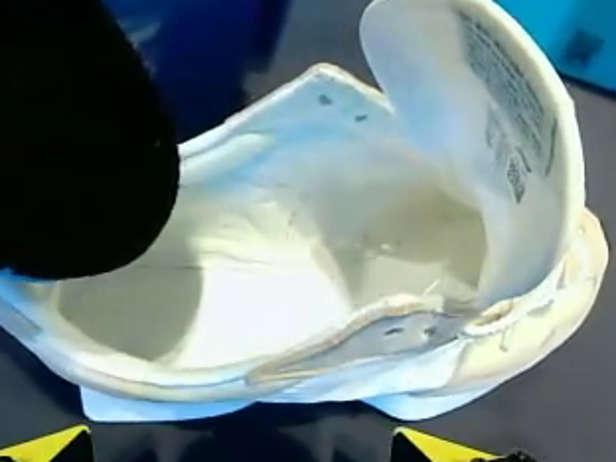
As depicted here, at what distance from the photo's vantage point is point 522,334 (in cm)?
15.8

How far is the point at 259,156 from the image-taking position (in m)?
0.142

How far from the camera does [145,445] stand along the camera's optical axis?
165 millimetres

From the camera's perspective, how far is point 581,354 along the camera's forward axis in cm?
21.4

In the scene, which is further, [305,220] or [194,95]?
[194,95]

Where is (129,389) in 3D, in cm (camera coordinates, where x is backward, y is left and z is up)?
(-10.4, 5.0, -4.5)

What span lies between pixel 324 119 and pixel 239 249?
6.5 cm

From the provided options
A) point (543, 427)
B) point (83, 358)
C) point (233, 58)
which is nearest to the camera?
point (83, 358)

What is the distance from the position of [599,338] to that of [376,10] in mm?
250

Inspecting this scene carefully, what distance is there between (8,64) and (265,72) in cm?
23.6

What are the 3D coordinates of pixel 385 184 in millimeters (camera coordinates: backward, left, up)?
(-154, -30, 18)

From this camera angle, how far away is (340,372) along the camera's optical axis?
0.111 metres

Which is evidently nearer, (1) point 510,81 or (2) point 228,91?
(1) point 510,81

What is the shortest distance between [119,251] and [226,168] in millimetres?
65

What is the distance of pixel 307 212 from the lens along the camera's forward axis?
0.165 meters

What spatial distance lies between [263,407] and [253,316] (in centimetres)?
5.1

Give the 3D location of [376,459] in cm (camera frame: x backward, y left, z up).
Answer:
(-17.6, -3.6, -10.7)

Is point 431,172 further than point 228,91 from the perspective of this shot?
No

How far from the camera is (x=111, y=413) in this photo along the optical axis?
15.9cm

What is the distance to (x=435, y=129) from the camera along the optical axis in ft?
0.395

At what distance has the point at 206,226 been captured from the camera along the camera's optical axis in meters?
0.158

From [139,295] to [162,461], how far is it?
82 millimetres

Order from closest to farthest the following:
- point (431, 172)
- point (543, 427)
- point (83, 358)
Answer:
point (83, 358) → point (431, 172) → point (543, 427)
